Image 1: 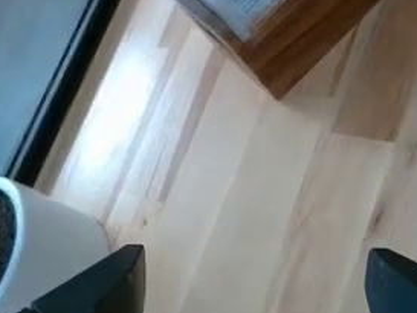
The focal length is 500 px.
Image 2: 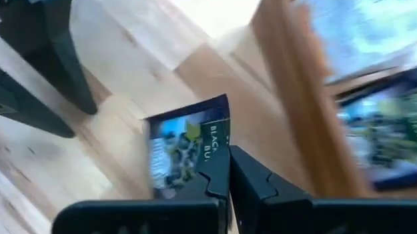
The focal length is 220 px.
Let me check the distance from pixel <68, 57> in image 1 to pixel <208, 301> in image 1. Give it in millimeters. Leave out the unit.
255

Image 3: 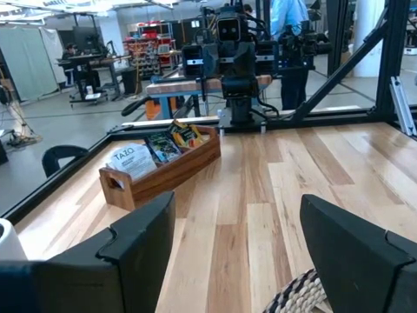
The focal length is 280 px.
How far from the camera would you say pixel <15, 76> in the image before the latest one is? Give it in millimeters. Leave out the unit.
161

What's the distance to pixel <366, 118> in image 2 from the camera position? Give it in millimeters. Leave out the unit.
134

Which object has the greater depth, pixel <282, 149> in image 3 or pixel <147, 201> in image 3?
pixel <282, 149> in image 3

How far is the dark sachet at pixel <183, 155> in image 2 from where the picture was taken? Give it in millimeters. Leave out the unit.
131

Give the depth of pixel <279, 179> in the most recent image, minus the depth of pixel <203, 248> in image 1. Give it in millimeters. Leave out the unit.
172

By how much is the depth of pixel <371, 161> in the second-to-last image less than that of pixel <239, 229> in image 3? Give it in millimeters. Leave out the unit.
230

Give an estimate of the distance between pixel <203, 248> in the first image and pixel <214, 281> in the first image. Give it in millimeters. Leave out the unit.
23

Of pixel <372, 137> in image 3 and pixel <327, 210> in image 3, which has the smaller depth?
pixel <327, 210> in image 3

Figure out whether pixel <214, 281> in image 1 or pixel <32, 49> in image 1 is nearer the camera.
pixel <214, 281> in image 1

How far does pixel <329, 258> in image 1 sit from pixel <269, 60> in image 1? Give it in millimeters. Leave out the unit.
119

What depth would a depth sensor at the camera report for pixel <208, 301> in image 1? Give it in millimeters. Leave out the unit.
284

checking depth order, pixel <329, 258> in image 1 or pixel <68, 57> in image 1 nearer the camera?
pixel <329, 258> in image 1

